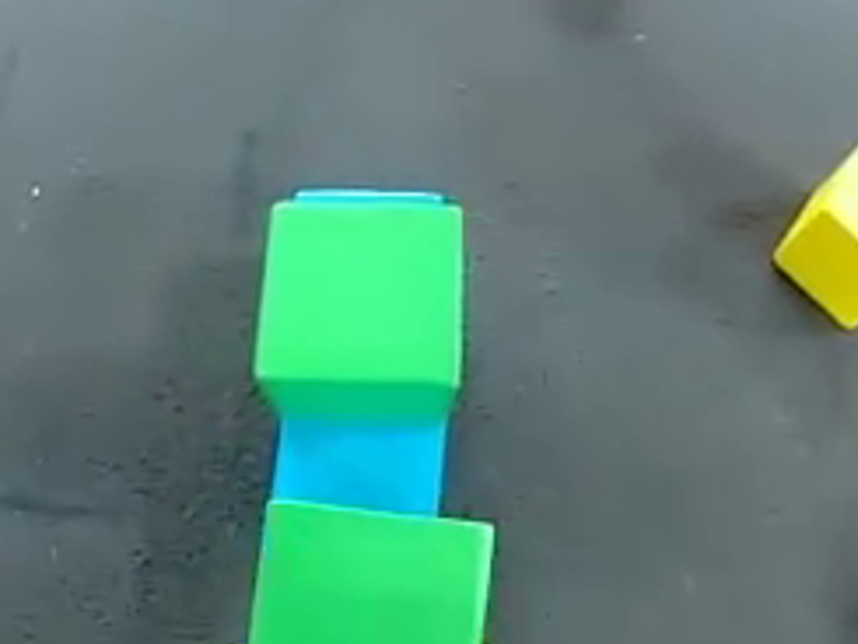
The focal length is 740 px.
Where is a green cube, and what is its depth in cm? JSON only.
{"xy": [365, 635], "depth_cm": 9.0}
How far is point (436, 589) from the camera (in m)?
0.091
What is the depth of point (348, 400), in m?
0.117
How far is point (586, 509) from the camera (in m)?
0.158
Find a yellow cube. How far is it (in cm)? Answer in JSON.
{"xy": [856, 250], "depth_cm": 14.4}
